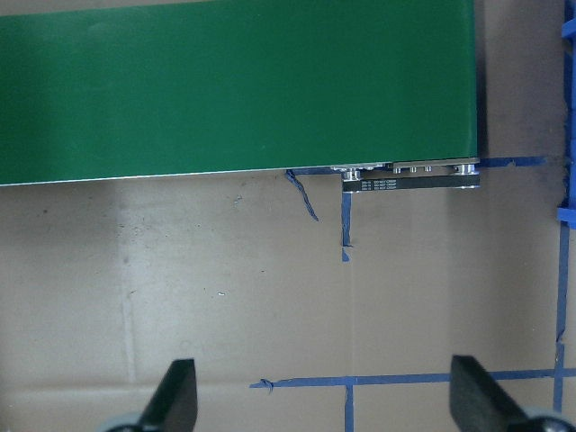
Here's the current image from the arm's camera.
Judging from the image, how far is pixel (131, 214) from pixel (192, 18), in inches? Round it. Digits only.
8
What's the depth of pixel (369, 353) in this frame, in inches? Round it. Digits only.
19
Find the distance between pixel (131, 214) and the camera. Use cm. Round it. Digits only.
46
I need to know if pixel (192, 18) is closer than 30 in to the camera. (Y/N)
Y
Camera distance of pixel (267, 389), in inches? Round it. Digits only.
19
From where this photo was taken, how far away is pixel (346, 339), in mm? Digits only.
474
